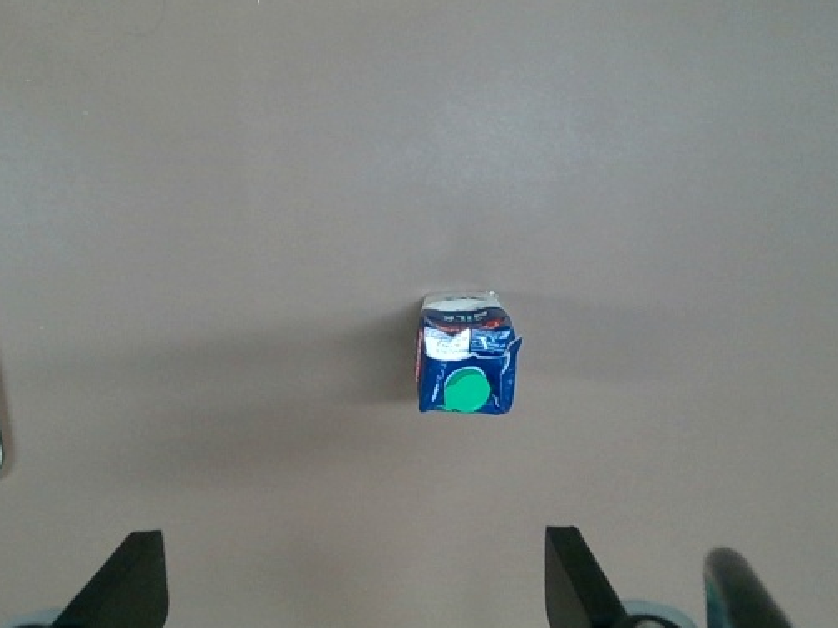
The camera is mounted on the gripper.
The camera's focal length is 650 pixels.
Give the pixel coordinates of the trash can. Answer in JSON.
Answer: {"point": null}
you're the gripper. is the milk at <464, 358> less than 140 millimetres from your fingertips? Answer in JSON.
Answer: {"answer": false}
